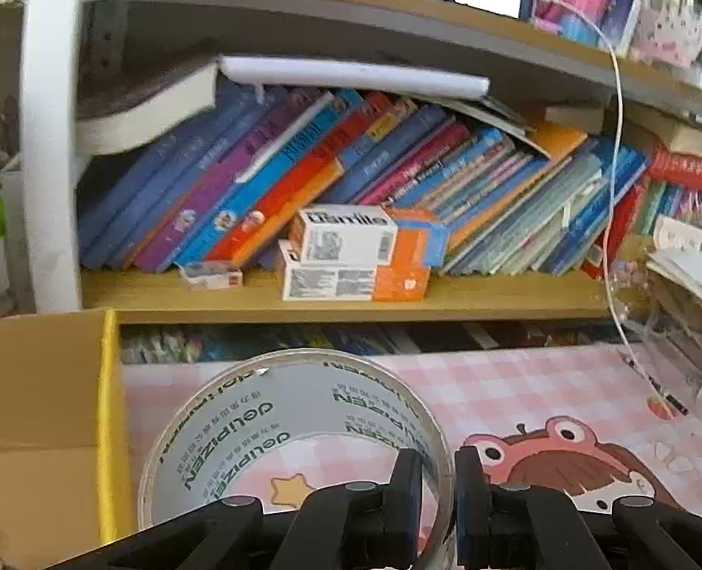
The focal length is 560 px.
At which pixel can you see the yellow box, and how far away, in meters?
[109, 408], 0.264 meters

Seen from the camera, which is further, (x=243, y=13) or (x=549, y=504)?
(x=243, y=13)

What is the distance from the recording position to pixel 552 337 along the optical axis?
2.389 feet

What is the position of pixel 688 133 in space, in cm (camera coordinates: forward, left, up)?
(61.5, -42.8, 20.7)

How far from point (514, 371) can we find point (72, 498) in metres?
0.425

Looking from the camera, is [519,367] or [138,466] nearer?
[138,466]

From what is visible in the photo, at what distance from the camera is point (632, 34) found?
470mm

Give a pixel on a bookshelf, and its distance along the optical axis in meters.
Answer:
[360,313], 0.534 meters

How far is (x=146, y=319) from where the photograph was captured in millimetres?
478

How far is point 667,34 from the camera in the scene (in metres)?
0.478

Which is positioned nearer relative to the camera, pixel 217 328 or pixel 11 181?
pixel 11 181

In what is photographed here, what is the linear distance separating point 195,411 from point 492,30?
1.382 feet

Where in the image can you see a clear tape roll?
(293, 430)

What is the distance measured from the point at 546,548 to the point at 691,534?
2.4 cm

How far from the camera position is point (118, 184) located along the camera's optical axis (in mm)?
482

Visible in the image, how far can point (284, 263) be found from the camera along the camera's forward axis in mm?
518

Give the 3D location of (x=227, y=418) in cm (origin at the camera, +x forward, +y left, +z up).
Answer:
(15.5, 3.6, -3.7)

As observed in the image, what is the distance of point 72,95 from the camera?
356mm

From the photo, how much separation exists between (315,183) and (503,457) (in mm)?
297

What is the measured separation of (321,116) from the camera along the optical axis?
0.503m
